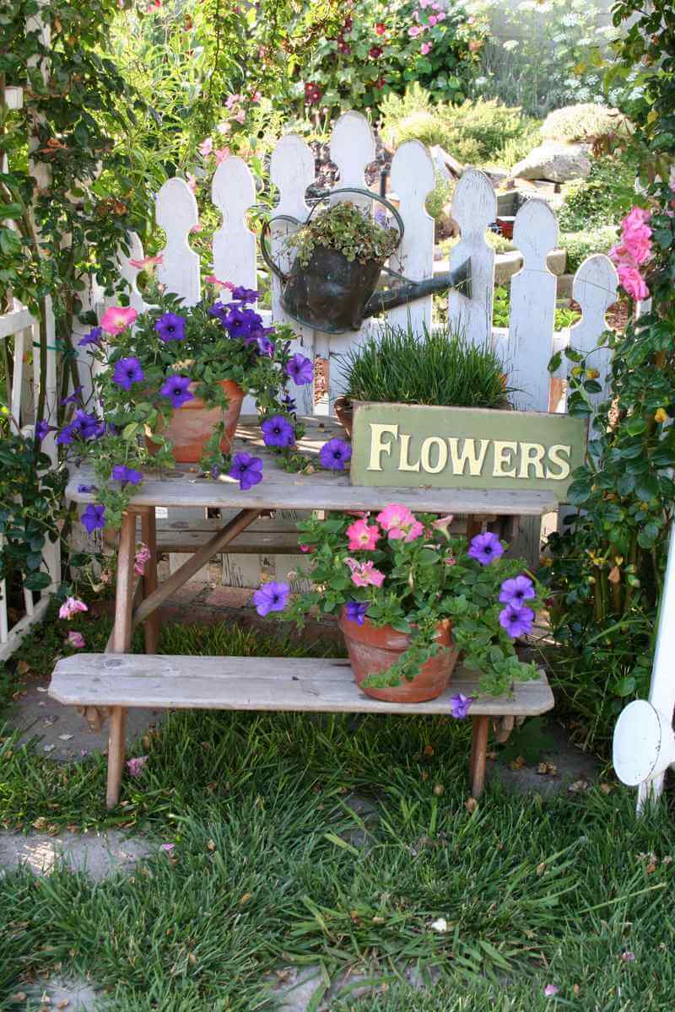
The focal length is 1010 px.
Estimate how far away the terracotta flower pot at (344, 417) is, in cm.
278.5
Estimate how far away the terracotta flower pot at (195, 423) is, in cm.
253.3
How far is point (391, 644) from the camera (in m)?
2.35
